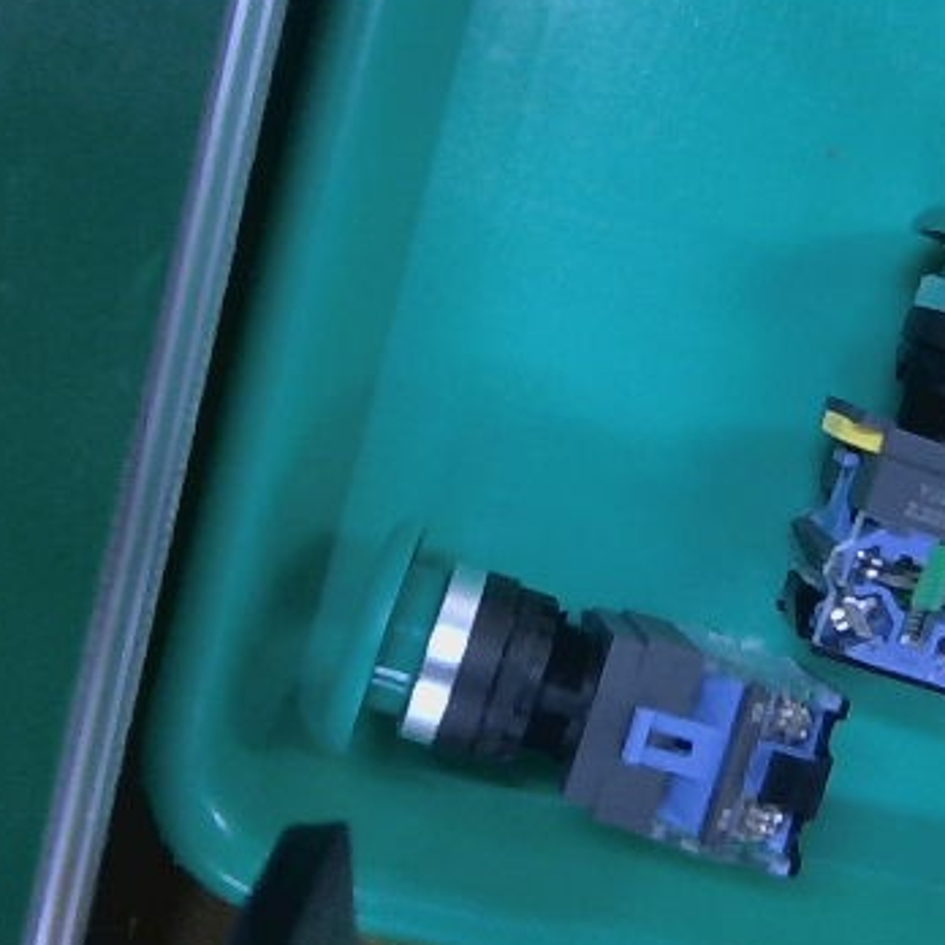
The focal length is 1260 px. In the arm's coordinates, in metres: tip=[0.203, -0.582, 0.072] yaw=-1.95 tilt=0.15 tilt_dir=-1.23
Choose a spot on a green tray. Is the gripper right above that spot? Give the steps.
Green tray: pixel (682, 14)
Where the gripper would land: (670, 765)
Error right in the picture ≈ 0.010 m
Error up in the picture ≈ 0.124 m
Picture right, in the arm's axes = (cos(yaw), sin(yaw)) = (cos(-1.95), sin(-1.95)) = (-0.370, -0.929)
Picture up, in the arm's axes = (-sin(yaw), cos(yaw)) = (0.929, -0.370)
Move = error right · picture right + error up · picture up = 0.010 · (-0.370, -0.929) + 0.124 · (0.929, -0.370) = (0.111, -0.055) m
Goal = tip + move = (0.203, -0.582) + (0.111, -0.055) = (0.314, -0.637) m
Distance to move = √(0.111² + (-0.055)²) = 0.124 m
Lined up (within 0.02 m)? 0.124 ≥ 0.02, so no
